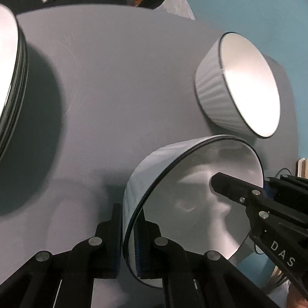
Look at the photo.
Prompt: Which of the surface at 110,305 and the surface at 2,243 is at the greater distance from the camera?
Response: the surface at 110,305

Prompt: Give an estimate of the distance between the round grey table at 99,93 and the shallow white black-rimmed bowl at 196,199. No need to be exact.
Response: about 0.12 meters

Prompt: How far from the camera would you say the surface at 124,107 is? No need to be exact.
Response: about 0.14 meters

Prompt: Say the depth of the surface at 211,88. No need to be exact.
Response: about 0.13 meters

Prompt: When you look at this picture and think about how far things are from the camera, which would you say is nearer, the shallow white black-rimmed bowl at 196,199 or the surface at 68,89?
Response: the surface at 68,89

Prompt: camera distance: the surface at 172,64 less than the round grey table at 99,93?
Response: no

Prompt: What's the z-distance of the surface at 27,108 from the camera? No need to be exact.
Response: about 0.10 meters

